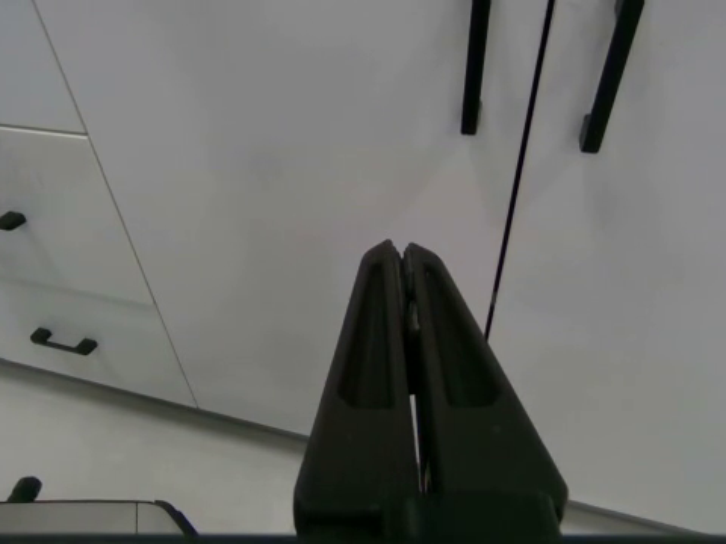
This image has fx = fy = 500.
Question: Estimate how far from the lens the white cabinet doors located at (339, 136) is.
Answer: 37.1 cm

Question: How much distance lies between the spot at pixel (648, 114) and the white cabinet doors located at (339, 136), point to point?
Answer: 20.5 cm

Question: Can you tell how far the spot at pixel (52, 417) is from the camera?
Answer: 81.8 cm

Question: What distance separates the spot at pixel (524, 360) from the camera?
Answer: 45.3 cm

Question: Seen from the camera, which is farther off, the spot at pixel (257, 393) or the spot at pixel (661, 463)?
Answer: The spot at pixel (257, 393)

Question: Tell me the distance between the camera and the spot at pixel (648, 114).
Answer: 28.7 cm

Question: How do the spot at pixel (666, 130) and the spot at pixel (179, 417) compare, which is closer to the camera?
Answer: The spot at pixel (666, 130)

